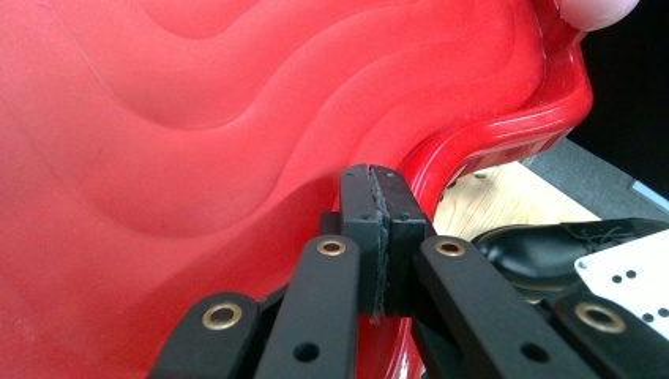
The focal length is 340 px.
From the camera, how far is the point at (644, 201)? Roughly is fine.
Roughly 145 cm
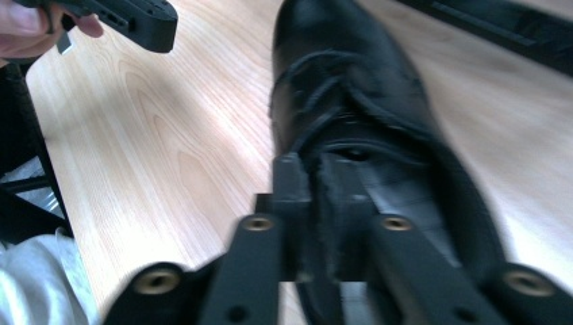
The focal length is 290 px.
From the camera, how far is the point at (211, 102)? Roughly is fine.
Roughly 28 cm
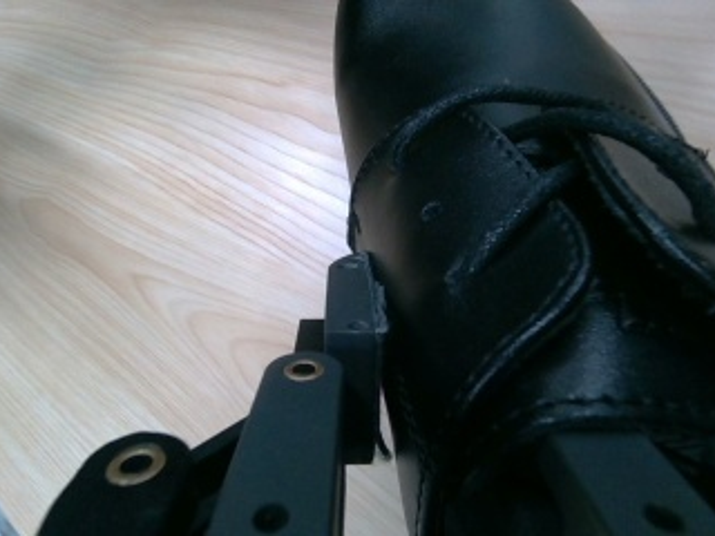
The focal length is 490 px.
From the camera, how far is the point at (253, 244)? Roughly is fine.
Roughly 23 cm
